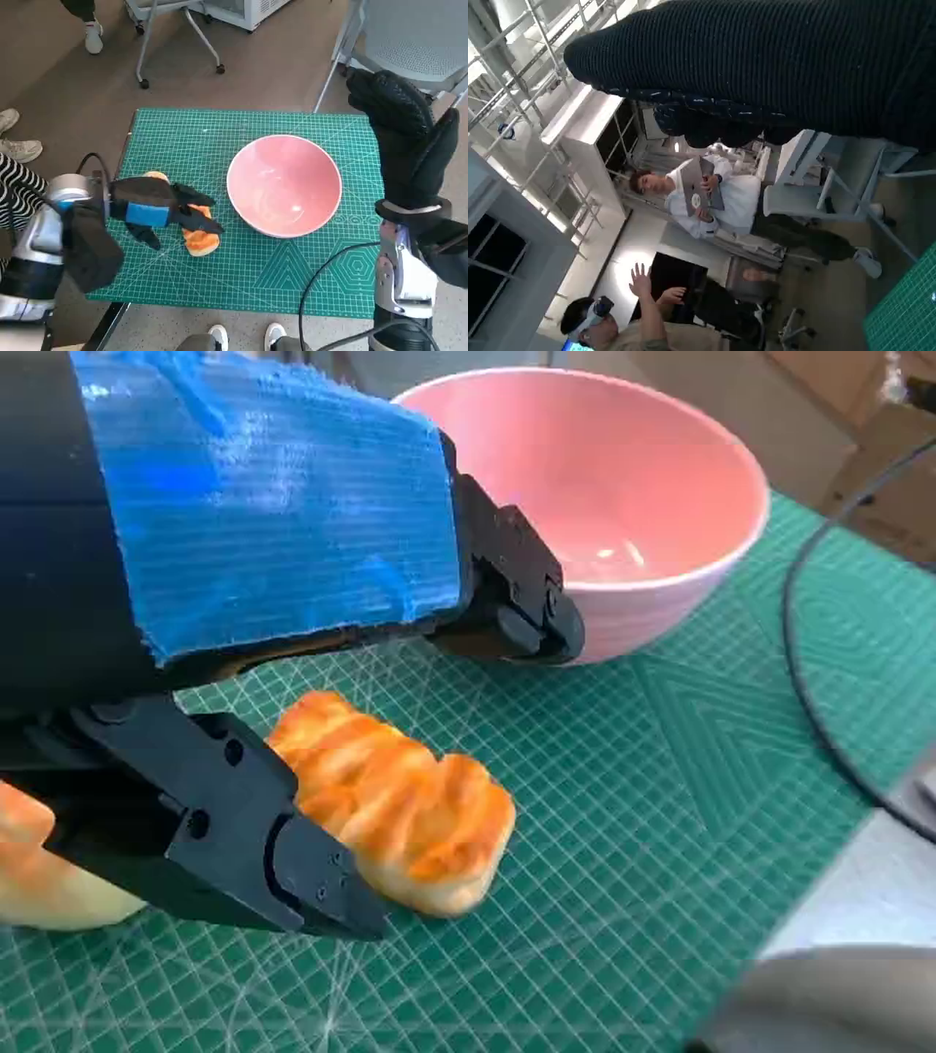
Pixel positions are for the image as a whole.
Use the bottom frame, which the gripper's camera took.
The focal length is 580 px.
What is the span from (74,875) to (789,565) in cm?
41.6

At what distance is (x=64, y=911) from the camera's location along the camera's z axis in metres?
0.193

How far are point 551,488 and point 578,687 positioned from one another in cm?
13.7

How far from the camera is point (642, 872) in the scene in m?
0.236

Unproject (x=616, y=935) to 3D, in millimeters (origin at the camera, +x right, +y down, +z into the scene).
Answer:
(57, 88, 218)

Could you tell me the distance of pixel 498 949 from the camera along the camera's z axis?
21.3cm

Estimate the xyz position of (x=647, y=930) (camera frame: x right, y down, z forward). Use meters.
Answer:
(0.070, 0.087, 0.220)

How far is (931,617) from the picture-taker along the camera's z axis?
1.137 feet

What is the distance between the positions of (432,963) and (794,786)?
18.1 centimetres

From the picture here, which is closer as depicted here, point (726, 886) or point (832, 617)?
point (726, 886)

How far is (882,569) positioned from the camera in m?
0.377

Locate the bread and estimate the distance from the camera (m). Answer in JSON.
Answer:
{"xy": [396, 812], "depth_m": 0.210}

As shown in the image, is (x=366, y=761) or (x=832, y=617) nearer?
(x=366, y=761)

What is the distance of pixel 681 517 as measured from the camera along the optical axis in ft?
1.036

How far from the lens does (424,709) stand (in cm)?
28.7

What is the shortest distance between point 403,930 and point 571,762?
0.109 metres

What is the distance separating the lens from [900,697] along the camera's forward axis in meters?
0.301
